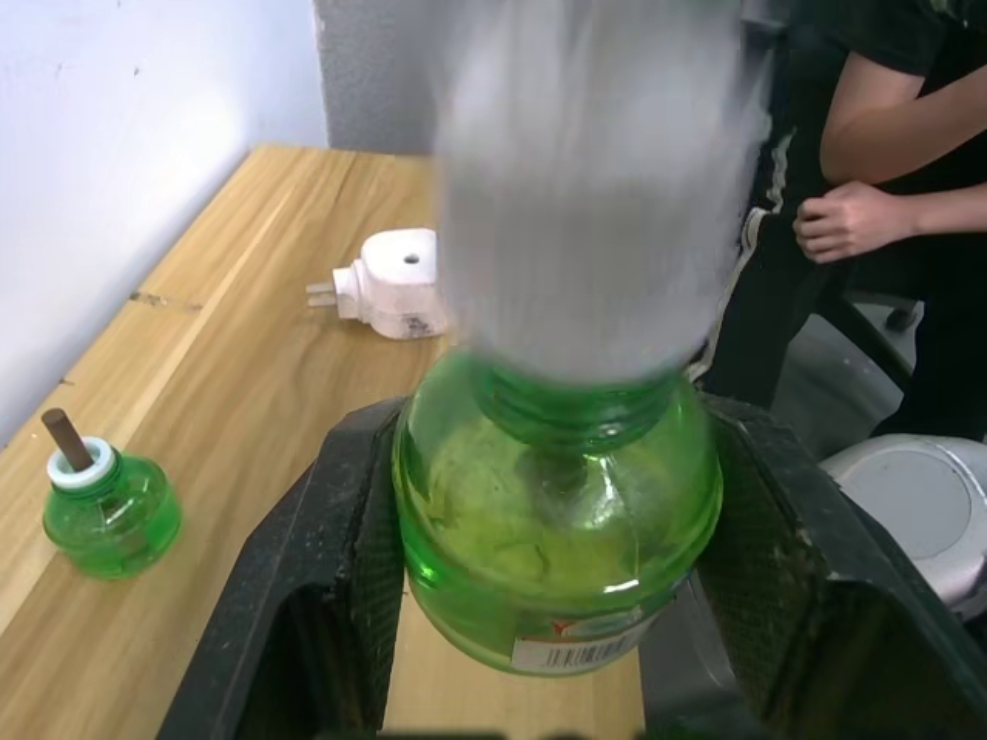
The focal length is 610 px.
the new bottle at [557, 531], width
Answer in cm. About 3.9cm, judging by the image.
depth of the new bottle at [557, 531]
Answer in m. 0.067m from the camera.
